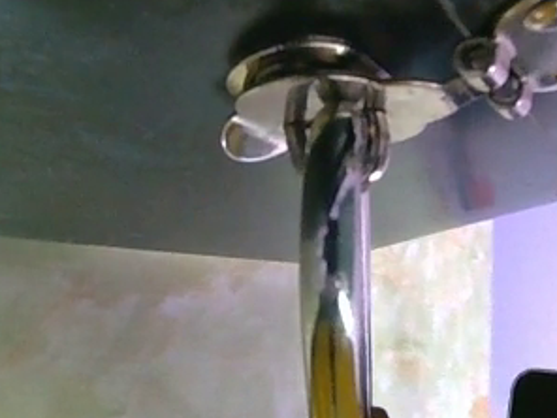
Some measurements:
Input: Say which is more distant from the camera: the surface at <207, 51> or the surface at <245, 353>. Answer in a sentence.
Output: Of the surface at <207, 51> and the surface at <245, 353>, the one with the larger depth is the surface at <245, 353>.
Input: Find the distance between the surface at <388, 17> and the camera. [centimeters] Answer in a sentence.
Output: In this image, the depth of the surface at <388, 17> is roughly 6.9 cm.
Input: I want to know how far the surface at <350, 8> is from the camera. [centimeters] Answer in a sentence.
Output: The camera sees the surface at <350, 8> at a depth of 6.7 cm.
Input: What depth would a depth sensor at the camera report for the surface at <17, 272>, in centimeters? Answer in a sentence.
Output: Measured from the camera, the surface at <17, 272> is 15.8 cm away.
Input: depth of the surface at <484, 347> relative to the surface at <25, 290>, how much more
[centimeters] Answer in a sentence.
Output: The surface at <484, 347> is farther from the camera than the surface at <25, 290> by 36.7 cm.
Input: Determine the distance from the surface at <207, 51> to the surface at <17, 272>. [centimeters] Answer in a sentence.
Output: The estimated distance from the surface at <17, 272> to the surface at <207, 51> is 10.1 cm.
